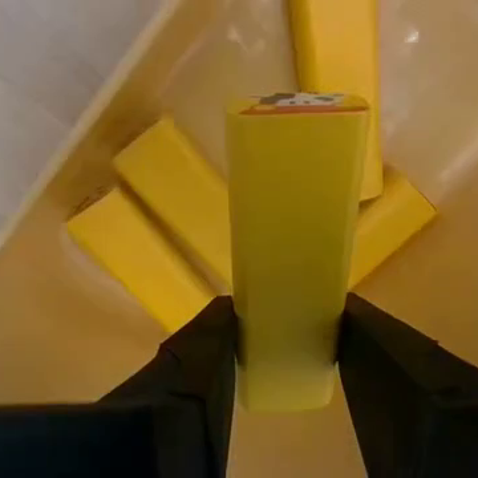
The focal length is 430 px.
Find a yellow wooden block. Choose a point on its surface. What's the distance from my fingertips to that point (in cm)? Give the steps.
Where the fingertips would meet: at (281, 315), depth ≈ 10.9 cm
Yellow wooden block: at (295, 144), depth ≈ 6.9 cm
Ahead = object depth - fingertip depth = 6.9 - 10.9 = -4.0 cm
Right of the fingertips ≈ -0.2 cm
Down from the fingertips ≈ -3.4 cm
Total distance = √(ahead² + right² + down²) = √((-4.0)² + (-0.2)² + (-3.4)²) = 5.3 cm
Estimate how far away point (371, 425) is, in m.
0.074
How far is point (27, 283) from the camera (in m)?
0.172
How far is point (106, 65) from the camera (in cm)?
14.3
